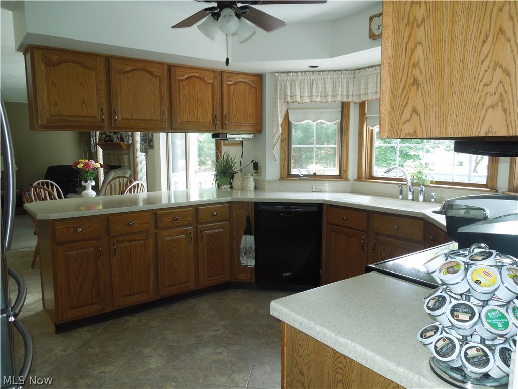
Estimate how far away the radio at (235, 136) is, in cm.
399.7
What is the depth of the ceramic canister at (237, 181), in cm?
411.5
